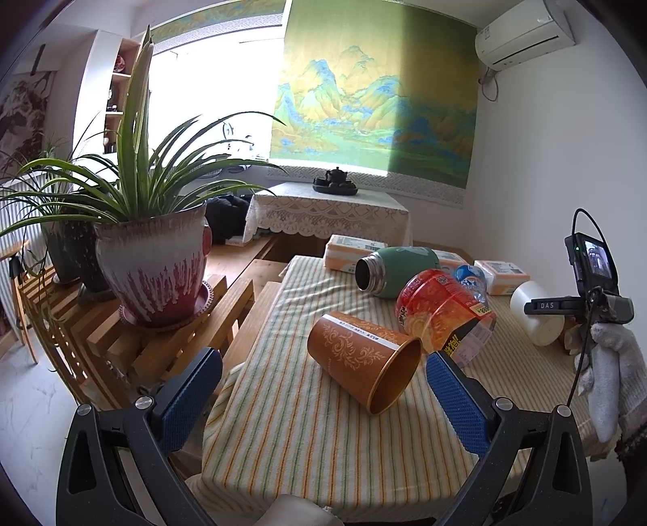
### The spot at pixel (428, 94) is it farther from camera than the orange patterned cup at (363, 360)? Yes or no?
Yes

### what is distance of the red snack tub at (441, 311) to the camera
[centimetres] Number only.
22.8

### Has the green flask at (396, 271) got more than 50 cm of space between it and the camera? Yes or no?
No

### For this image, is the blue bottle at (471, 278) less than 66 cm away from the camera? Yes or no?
Yes

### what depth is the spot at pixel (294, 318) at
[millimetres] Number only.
304

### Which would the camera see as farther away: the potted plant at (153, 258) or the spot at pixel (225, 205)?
spot at pixel (225, 205)

